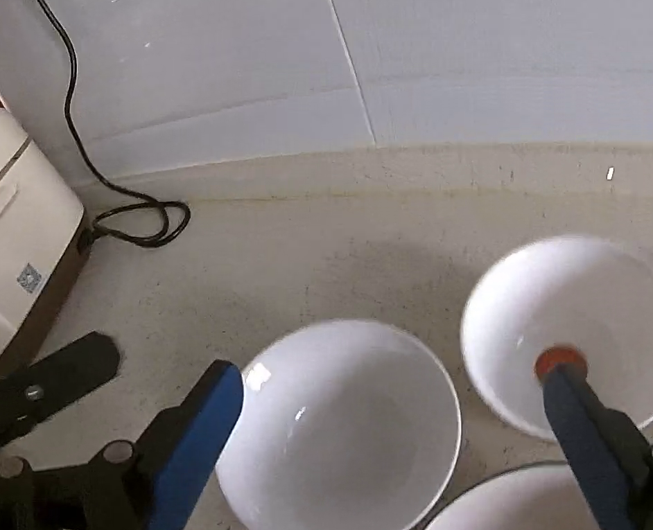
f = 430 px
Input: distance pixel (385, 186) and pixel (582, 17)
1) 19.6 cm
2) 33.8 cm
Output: 1
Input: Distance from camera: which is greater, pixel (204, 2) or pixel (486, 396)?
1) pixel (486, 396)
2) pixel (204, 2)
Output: 2
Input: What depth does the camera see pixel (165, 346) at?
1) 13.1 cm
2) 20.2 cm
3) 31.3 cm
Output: 3
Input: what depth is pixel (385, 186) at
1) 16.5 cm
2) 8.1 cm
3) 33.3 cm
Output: 3
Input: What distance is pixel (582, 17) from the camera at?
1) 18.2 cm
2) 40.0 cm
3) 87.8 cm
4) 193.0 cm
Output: 1
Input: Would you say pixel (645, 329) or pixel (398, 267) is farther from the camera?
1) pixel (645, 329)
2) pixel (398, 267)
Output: 2
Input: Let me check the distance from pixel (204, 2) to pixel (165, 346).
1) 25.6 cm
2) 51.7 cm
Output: 1
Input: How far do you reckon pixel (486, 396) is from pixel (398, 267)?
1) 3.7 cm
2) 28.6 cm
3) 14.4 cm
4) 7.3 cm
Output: 3
